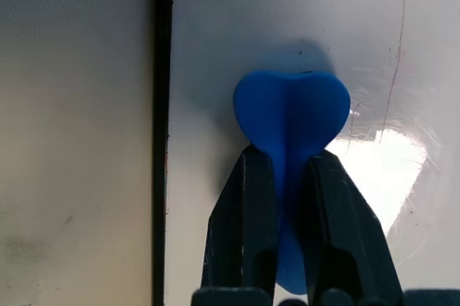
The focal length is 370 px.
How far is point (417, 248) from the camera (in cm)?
16.2
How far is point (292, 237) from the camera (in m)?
0.115
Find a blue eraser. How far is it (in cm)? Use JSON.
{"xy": [291, 114], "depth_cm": 11.1}
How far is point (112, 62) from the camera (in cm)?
11.2
